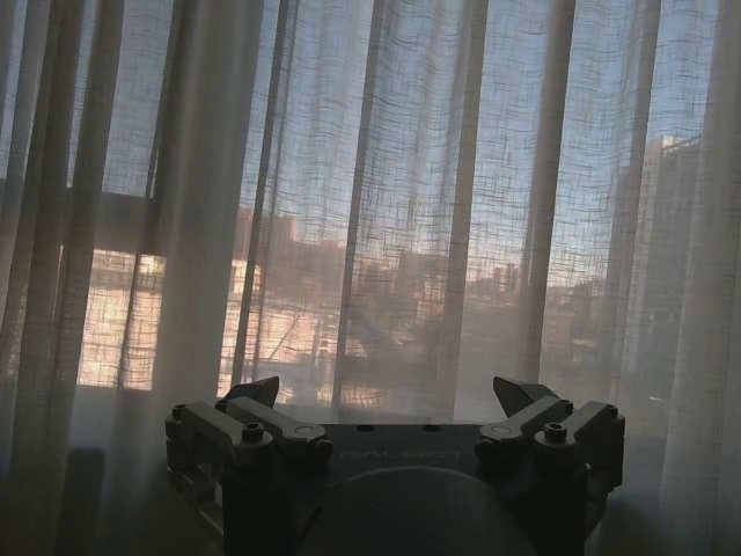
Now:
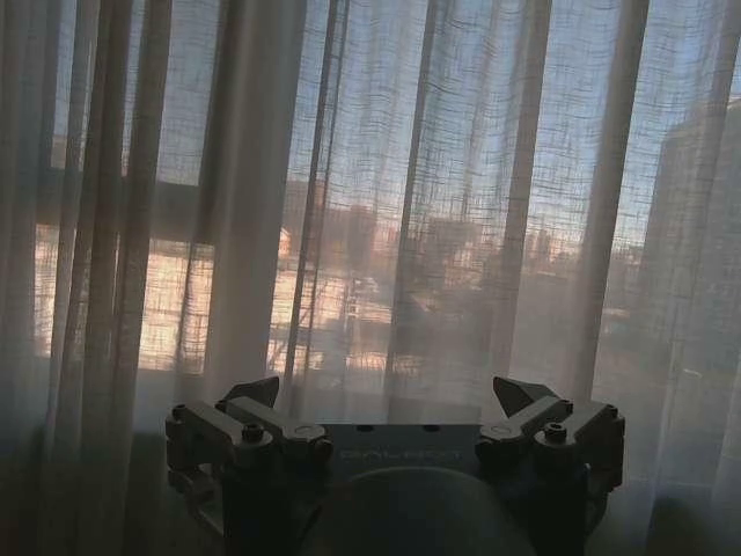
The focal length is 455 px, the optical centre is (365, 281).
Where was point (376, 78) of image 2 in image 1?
[324, 91]
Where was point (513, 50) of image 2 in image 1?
[453, 68]
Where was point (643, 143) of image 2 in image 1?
[576, 155]
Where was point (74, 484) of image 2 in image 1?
[0, 509]
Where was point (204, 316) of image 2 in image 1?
[151, 325]
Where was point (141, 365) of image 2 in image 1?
[82, 376]
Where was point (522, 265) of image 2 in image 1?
[467, 270]
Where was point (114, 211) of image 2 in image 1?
[57, 217]
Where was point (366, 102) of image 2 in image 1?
[314, 114]
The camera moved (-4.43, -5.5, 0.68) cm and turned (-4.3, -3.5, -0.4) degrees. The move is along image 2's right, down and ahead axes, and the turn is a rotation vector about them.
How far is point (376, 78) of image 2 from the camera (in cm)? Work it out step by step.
Same point in image 1: (324, 91)
Lens distortion: small
With the camera's turn undone = (324, 91) rotated by (4.3, 3.5, 0.4) degrees = (352, 50)
Parallax in y = 50 − 78 = -28 px
Pixels from centre = 50 − 281 = -231 px
Depth = (focal length × move down − pixels from centre × move ahead) ÷ parallax = (455 × (-5.5) − (-231) × 0.68) ÷ (-28) = (-2502.5 − (-157.08)) ÷ (-28) = -2345.42 ÷ (-28) = 83.8 cm
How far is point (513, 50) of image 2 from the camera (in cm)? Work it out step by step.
Same point in image 1: (453, 68)
Lens distortion: small
With the camera's turn undone = (453, 68) rotated by (4.3, 3.5, 0.4) degrees = (488, 22)
Parallax in y = 22 − 50 = -28 px
Pixels from centre = 22 − 281 = -259 px
Depth = (focal length × move down − pixels from centre × move ahead) ÷ parallax = (455 × (-5.5) − (-259) × 0.68) ÷ (-28) = (-2502.5 − (-176.12)) ÷ (-28) = -2326.38 ÷ (-28) = 83.1 cm
